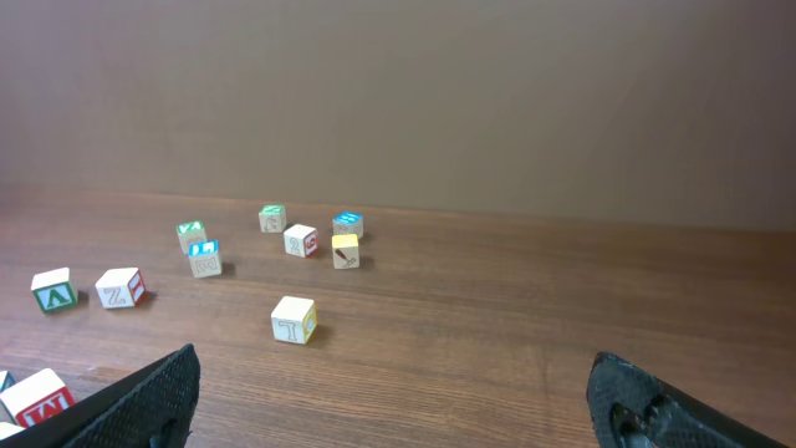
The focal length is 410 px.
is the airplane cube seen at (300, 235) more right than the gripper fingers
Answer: No.
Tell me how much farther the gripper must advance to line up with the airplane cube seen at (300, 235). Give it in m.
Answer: 0.375 metres.
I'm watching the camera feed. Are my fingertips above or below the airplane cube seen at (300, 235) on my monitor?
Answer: Below.
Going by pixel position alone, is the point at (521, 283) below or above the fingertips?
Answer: Above.
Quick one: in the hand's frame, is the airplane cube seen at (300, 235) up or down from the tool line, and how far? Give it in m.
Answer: Down by 0.151 metres.
